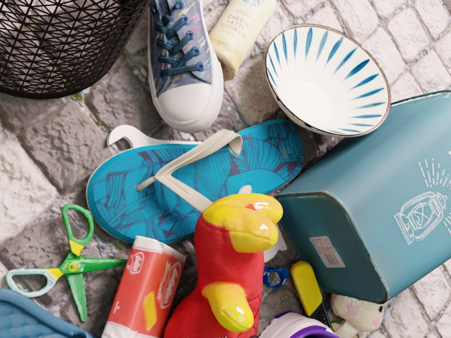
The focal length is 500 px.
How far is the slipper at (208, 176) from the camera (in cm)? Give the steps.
Opposite edges: (88, 207), (303, 165)
True span parallel to the image plane ≈ 25.5 cm
Apparent span = √((303 − 88)² + (207 − 165)²) = 219 px
Distance = focal length × true span / apparent span = 500 × 25.5 / 219 = 58.2 cm
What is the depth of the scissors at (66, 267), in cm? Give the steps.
Opposite edges: (89, 210), (27, 297)
True span parallel to the image plane ≈ 11.0 cm
Apparent span = √((89 − 27)² + (297 − 210)²) = 107 px
Distance = focal length × true span / apparent span = 500 × 11.0 / 107 = 51.4 cm
